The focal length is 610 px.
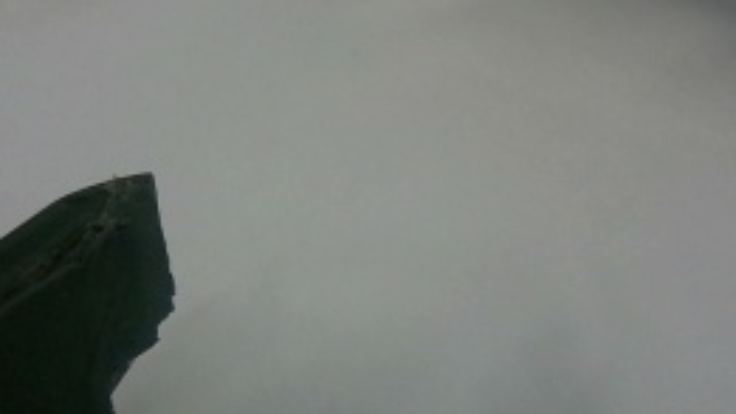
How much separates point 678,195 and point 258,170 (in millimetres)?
154

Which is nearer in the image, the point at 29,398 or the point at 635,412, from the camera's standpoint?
the point at 29,398

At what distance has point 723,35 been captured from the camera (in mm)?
312

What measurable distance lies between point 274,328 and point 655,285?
12.0cm

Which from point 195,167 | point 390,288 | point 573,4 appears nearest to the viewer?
point 390,288

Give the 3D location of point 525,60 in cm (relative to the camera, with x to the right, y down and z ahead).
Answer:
(7.3, -6.8, 27.5)

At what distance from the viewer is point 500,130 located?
239 millimetres

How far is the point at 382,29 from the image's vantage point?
11.12 inches

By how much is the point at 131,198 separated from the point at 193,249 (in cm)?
11.0

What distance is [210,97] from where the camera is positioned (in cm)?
23.7

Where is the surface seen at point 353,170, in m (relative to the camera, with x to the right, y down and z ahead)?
(-0.005, -0.013, 0.216)

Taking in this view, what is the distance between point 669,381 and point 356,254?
9.7cm

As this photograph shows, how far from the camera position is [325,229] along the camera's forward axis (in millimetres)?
197

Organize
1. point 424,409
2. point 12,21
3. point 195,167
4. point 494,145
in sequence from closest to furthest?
point 424,409 → point 195,167 → point 494,145 → point 12,21

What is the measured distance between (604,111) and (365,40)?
0.361ft

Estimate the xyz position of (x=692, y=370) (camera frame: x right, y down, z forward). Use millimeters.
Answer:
(93, 47, 172)

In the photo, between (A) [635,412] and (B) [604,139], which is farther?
(B) [604,139]

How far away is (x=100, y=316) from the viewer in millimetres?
74

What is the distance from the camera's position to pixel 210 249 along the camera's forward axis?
188 mm

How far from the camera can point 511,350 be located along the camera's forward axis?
0.17m

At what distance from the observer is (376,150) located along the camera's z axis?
0.22m

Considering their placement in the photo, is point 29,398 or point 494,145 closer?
point 29,398

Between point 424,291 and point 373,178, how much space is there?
4.9cm
